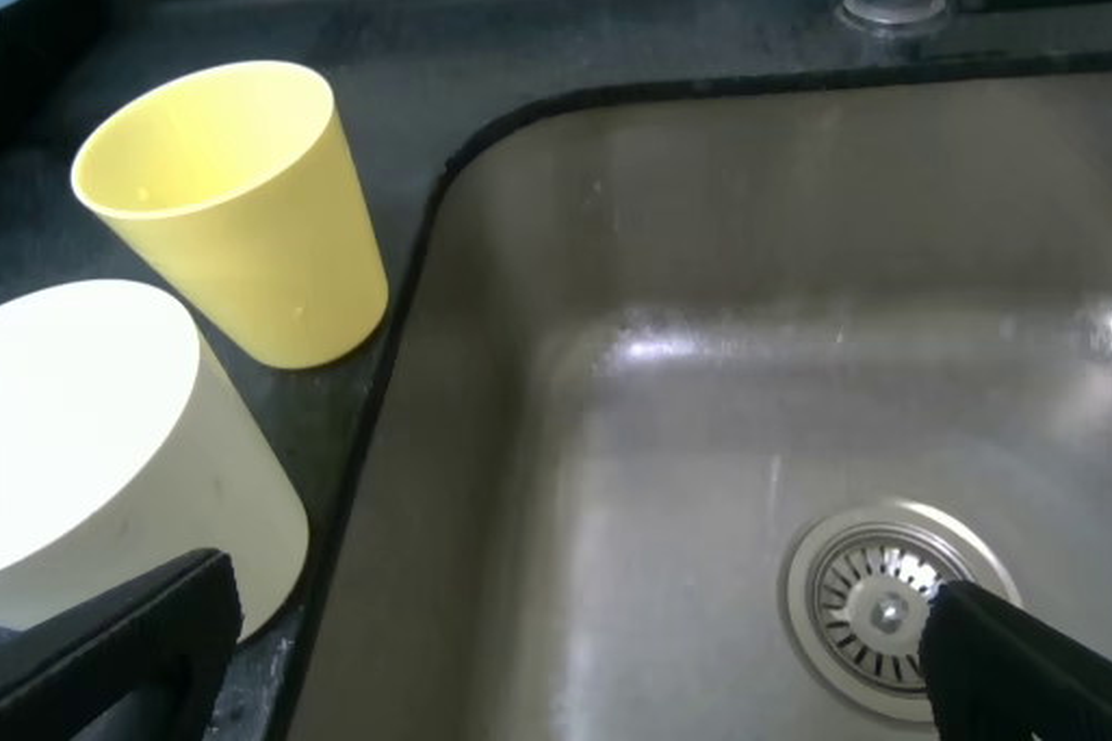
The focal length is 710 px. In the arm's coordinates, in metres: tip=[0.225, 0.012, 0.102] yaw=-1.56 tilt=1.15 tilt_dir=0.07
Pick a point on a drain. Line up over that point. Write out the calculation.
Drain: at (878, 555)
Spot straight below the gripper: below the image
Error right in the image ≈ 0.122 m
Error up in the image ≈ 0.117 m
Image right, in the arm's axes = (cos(yaw), sin(yaw)) = (cos(-1.56), sin(-1.56)) = (0.011, -1.000)
Image up, in the arm's axes = (-sin(yaw), cos(yaw)) = (1.000, 0.011)
Move = error right × image right + error up × image up = 0.122 × (0.011, -1.000) + 0.117 × (1.000, 0.011) = (0.118, -0.121) m
New position = tip + move = (0.225, 0.012) + (0.118, -0.121) = (0.343, -0.109) m
Distance to move = √(0.118² + (-0.121)²) = 0.169 m
Lined up to begin with (within 0.02 m)? 0.169 ≥ 0.02, so no
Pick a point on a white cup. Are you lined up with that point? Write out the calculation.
White cup: at (85, 462)
Spot straight below the gripper: below the image
Error right in the image ≈ -0.102 m
Error up in the image ≈ 0.030 m
Image right, in the arm's axes = (cos(yaw), sin(yaw)) = (cos(-1.56), sin(-1.56)) = (0.011, -1.000)
Image up, in the arm's axes = (-sin(yaw), cos(yaw)) = (1.000, 0.011)
Move = error right × image right + error up × image up = -0.102 × (0.011, -1.000) + 0.030 × (1.000, 0.011) = (0.029, 0.102) m
New position = tip + move = (0.225, 0.012) + (0.029, 0.102) = (0.254, 0.114) m
Distance to move = √(0.029² + 0.102²) = 0.106 m
Lined up (within 0.02 m)? 0.106 ≥ 0.02, so no
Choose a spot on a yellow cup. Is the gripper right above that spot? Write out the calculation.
Yellow cup: at (215, 174)
Spot straight below the gripper: below the image
Error right in the image ≈ -0.137 m
Error up in the image ≈ 0.159 m
Image right, in the arm's axes = (cos(yaw), sin(yaw)) = (cos(-1.56), sin(-1.56)) = (0.011, -1.000)
Image up, in the arm's axes = (-sin(yaw), cos(yaw)) = (1.000, 0.011)
Move = error right × image right + error up × image up = -0.137 × (0.011, -1.000) + 0.159 × (1.000, 0.011) = (0.157, 0.139) m
New position = tip + move = (0.225, 0.012) + (0.157, 0.139) = (0.382, 0.151) m
Distance to move = √(0.157² + 0.139²) = 0.210 m
Lined up (within 0.02 m)? 0.210 ≥ 0.02, so no
